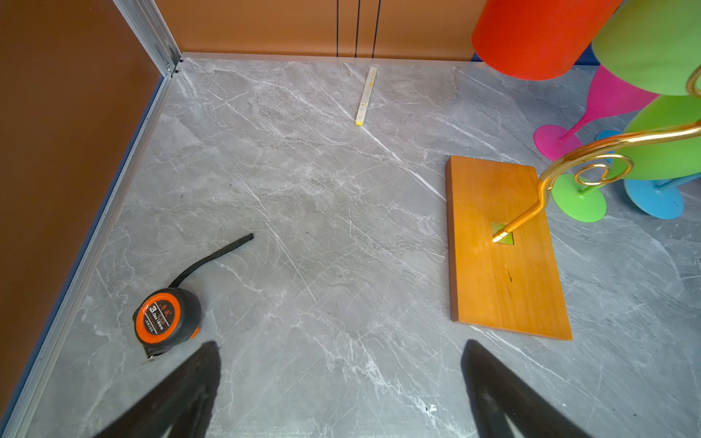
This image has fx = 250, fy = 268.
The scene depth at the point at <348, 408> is 249 mm.
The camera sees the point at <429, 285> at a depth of 300 mm.
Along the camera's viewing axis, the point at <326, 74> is 454 mm out.
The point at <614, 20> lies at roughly 186 mm from the camera.
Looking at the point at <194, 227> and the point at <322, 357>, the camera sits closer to the point at <322, 357>.
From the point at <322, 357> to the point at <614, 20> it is 371 mm.
